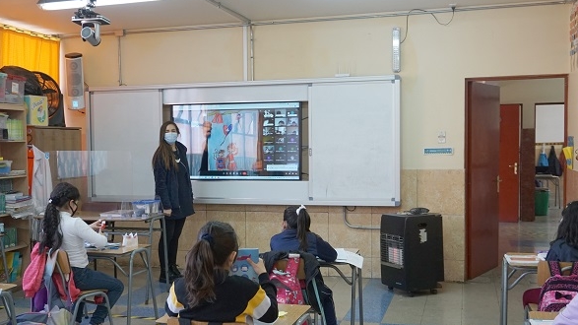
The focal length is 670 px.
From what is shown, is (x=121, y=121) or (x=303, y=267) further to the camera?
(x=121, y=121)

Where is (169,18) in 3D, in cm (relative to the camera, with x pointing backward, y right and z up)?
(-714, -127, 153)

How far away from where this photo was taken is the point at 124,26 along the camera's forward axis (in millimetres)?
7494

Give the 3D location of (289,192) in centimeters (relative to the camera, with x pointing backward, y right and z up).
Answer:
(-723, 0, -32)

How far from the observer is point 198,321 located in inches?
106

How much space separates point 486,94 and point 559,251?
372cm

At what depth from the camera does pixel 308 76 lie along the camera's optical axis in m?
7.21

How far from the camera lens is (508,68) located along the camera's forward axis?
6.76 metres

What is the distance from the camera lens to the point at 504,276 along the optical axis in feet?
14.3

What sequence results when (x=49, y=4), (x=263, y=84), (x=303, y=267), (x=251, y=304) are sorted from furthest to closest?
(x=263, y=84) > (x=49, y=4) > (x=303, y=267) > (x=251, y=304)

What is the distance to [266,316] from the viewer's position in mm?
2802

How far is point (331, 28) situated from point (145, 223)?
113 inches

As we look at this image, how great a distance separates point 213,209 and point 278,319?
4.57 meters

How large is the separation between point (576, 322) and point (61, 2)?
510cm

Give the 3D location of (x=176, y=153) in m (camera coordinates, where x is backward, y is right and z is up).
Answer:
(-6.93, -1.16, 0.10)

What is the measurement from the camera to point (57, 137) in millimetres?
7326

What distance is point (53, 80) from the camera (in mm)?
7405

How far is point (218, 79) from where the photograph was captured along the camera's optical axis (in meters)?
7.49

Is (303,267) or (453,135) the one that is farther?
(453,135)

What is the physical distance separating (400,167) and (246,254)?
3868mm

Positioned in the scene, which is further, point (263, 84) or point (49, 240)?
point (263, 84)

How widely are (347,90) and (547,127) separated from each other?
24.9 feet

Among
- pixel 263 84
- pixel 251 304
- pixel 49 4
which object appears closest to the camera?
pixel 251 304
